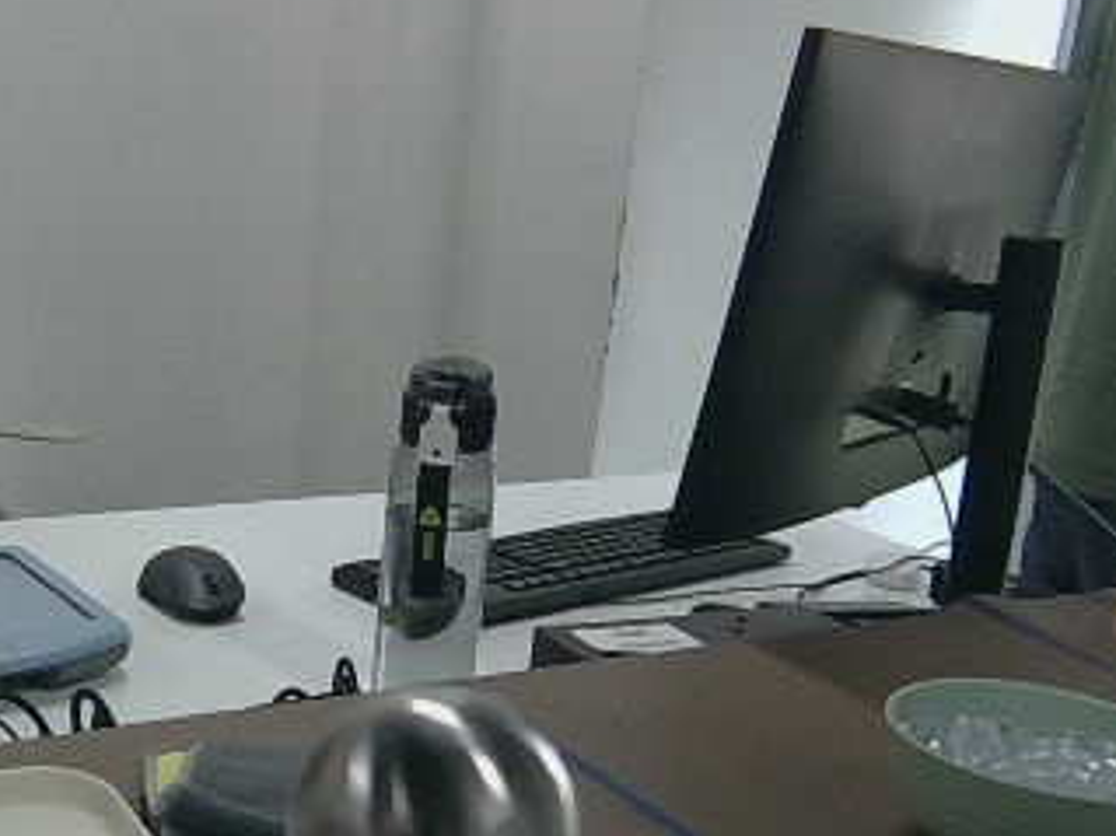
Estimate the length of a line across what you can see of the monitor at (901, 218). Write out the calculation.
Physical span ≈ 31.7 cm
Endpoints: (845, 506), (935, 50)
Span in pixels = √((935 − 845)² + (506 − 50)²) = 465 px
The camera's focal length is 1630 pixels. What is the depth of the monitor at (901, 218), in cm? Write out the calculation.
Distance = focal length × physical span / span in pixels = 1630 × 31.7 / 465 = 111.1 cm
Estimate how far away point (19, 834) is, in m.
0.663
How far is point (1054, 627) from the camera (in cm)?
105.0
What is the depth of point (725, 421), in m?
0.998
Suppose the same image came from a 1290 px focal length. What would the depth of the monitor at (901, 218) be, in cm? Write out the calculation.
Distance = focal length × physical span / span in pixels = 1290 × 31.7 / 465 = 87.9 cm
